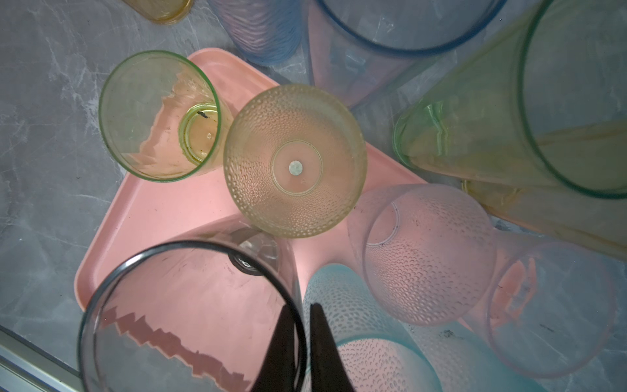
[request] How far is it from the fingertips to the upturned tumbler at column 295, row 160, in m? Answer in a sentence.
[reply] Measured from the fingertips, the upturned tumbler at column 295, row 160 is 0.070 metres away.
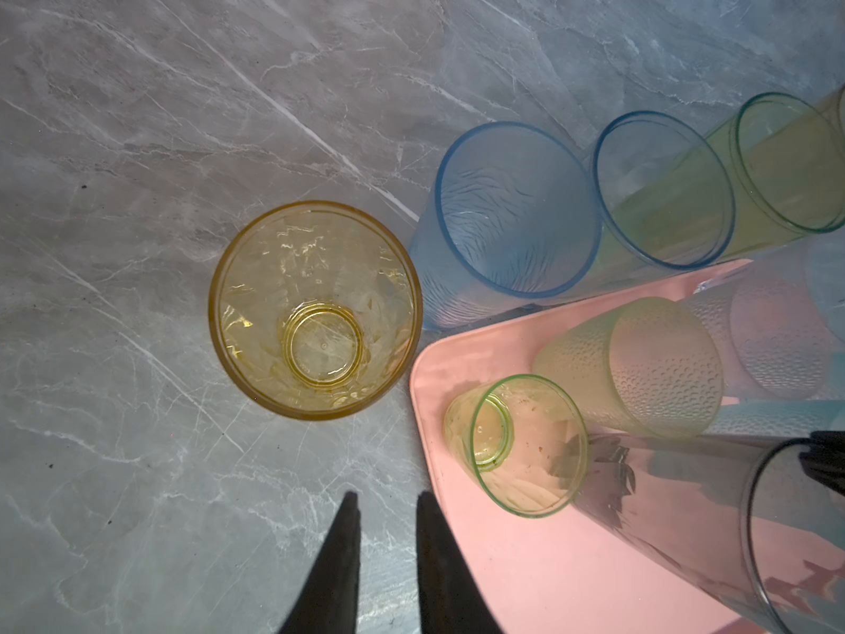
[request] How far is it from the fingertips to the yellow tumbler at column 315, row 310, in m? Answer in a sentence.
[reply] Measured from the fingertips, the yellow tumbler at column 315, row 310 is 0.196 metres away.
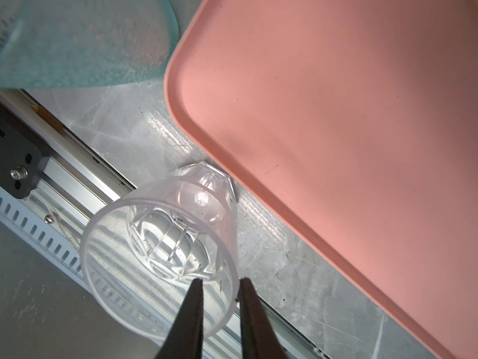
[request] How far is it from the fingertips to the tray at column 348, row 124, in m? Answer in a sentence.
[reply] Measured from the fingertips, the tray at column 348, row 124 is 0.132 metres away.
